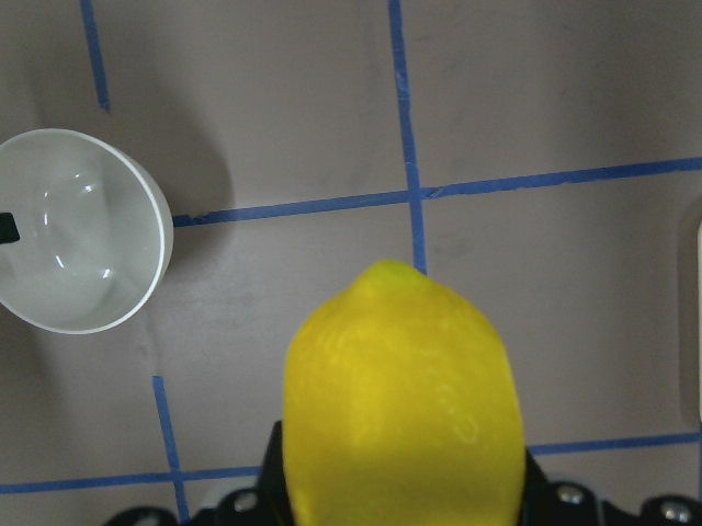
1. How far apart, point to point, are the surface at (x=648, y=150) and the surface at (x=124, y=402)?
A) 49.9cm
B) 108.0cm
A
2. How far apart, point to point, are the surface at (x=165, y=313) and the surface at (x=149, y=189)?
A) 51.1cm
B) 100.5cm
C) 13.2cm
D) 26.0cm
C
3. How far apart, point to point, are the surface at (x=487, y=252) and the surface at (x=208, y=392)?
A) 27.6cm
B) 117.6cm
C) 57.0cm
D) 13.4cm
A
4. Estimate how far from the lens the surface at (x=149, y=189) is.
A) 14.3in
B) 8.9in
A
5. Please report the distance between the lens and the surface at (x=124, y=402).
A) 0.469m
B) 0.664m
A
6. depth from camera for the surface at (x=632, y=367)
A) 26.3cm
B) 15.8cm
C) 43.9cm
C
